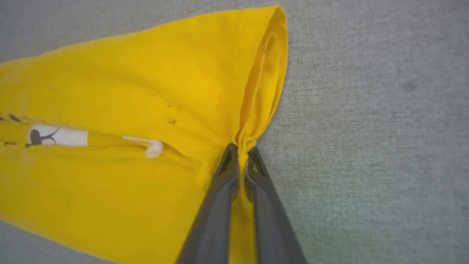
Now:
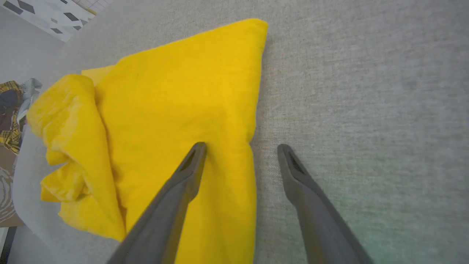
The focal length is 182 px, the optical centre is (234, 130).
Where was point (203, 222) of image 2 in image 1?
[114, 209]
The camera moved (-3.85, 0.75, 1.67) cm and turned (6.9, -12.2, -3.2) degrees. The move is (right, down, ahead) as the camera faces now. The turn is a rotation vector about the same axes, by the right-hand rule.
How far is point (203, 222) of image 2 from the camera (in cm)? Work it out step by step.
Same point in image 1: (114, 209)
Lens distortion: small
Without the rotation = (114, 209) rotated by (-6.9, 12.2, 3.2) degrees = (154, 220)
Shift in x = 154 - 203 = -49 px
Pixels from centre = 154 - 234 = -80 px
Depth = (focal length * move right - pixels from centre * move ahead) / shift = (182 * (-3.85) - (-80) * 1.67) / (-49) = (-700.7 - (-133.6)) / (-49) = -567.1 / (-49) = 11.6 cm
